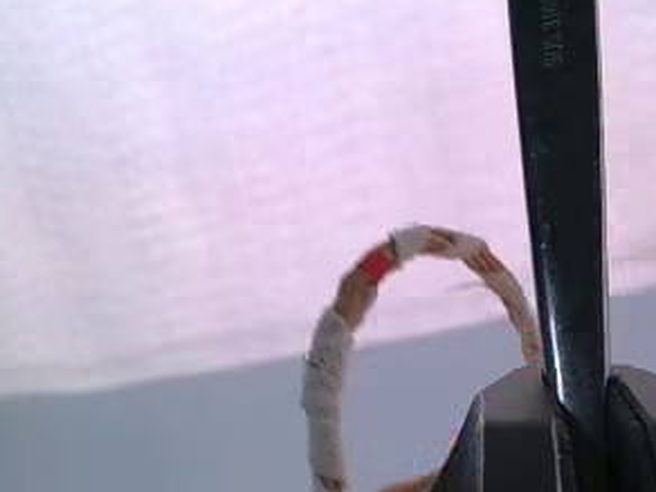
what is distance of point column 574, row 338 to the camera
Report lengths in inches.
about 3 in

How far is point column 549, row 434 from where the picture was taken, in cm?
about 7 cm

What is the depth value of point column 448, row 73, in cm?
about 78 cm

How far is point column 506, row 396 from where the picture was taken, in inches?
about 3 in

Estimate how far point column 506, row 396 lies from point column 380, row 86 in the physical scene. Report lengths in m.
about 0.73 m

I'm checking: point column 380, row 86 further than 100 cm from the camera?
no

